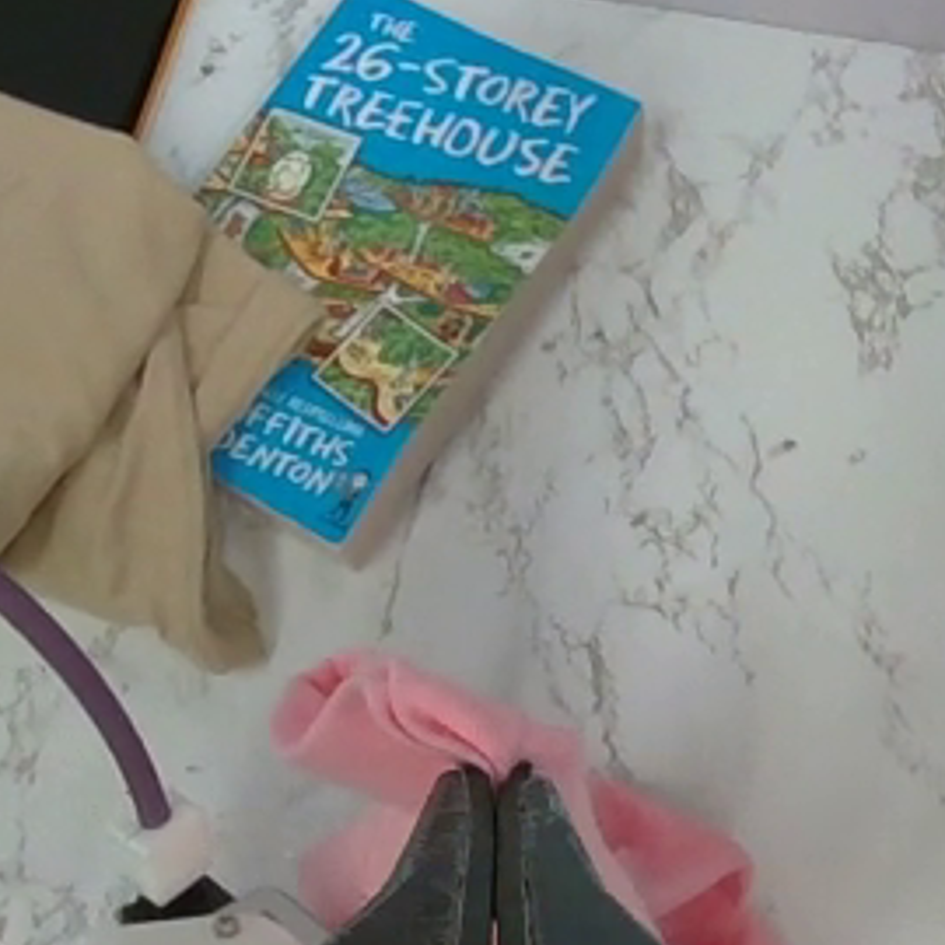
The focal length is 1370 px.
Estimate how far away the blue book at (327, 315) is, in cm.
52.0
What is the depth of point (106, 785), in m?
0.477
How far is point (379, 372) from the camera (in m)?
0.479
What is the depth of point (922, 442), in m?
0.487
